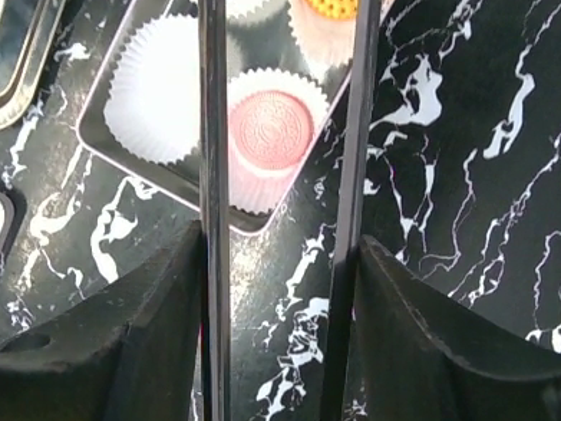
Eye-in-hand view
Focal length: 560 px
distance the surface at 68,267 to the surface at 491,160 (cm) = 27.0
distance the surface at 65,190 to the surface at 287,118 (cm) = 14.8
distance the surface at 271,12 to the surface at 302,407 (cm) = 24.4
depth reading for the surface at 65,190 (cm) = 35.2
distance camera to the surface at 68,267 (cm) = 36.2
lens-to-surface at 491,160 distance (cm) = 32.8
